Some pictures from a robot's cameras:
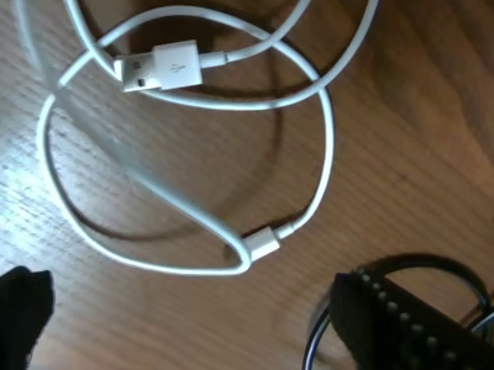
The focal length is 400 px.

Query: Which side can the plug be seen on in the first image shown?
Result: left
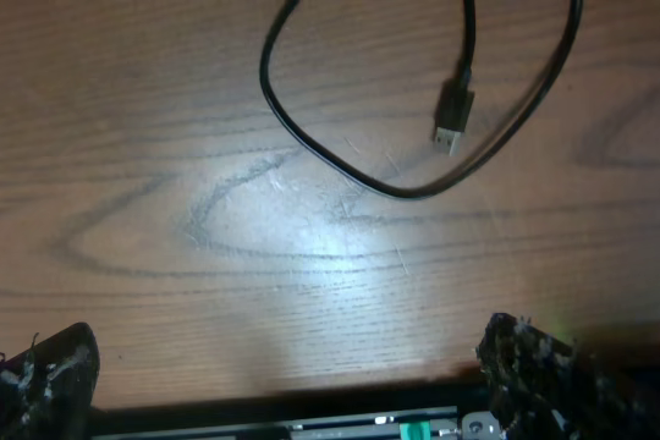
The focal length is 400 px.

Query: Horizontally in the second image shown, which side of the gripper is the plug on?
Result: right
